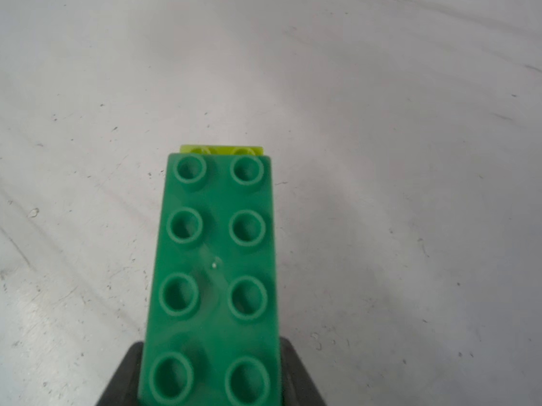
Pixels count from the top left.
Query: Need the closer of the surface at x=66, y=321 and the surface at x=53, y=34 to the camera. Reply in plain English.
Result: The surface at x=66, y=321 is nearer.
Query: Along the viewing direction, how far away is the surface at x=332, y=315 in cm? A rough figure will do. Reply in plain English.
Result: The surface at x=332, y=315 sits about 20 cm away.
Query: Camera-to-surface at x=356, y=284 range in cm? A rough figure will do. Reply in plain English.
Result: It's about 21 cm away.
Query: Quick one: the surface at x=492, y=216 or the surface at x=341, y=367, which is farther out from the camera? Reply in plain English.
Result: The more distant is the surface at x=492, y=216.
